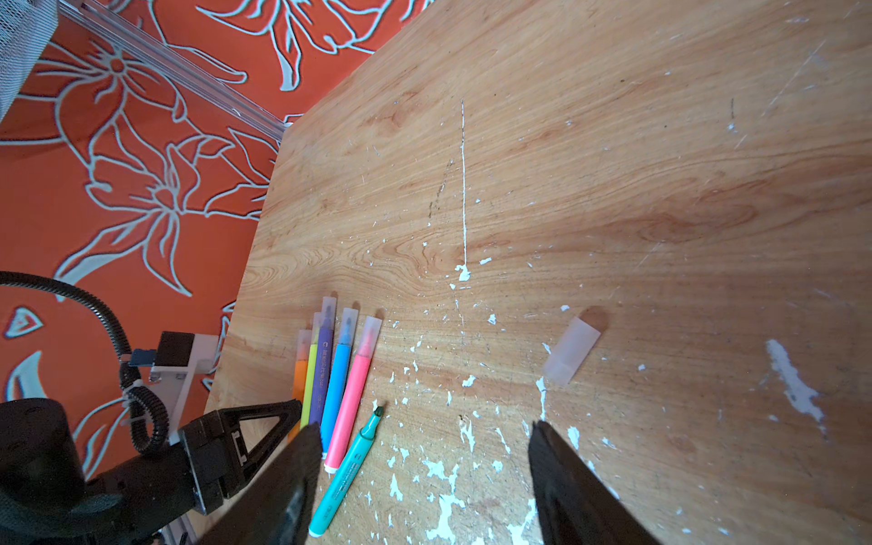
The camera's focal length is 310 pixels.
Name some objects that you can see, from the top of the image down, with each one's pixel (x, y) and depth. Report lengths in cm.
- translucent marker cap: [329, 303]; 35.9 cm
- translucent marker cap: [349, 316]; 32.4 cm
- translucent marker cap: [371, 329]; 29.3 cm
- translucent marker cap: [304, 336]; 36.9 cm
- translucent marker cap: [564, 360]; 17.1 cm
- purple marker: [322, 369]; 33.0 cm
- blue marker: [339, 373]; 30.5 cm
- pink marker: [358, 374]; 28.5 cm
- teal marker: [350, 467]; 25.7 cm

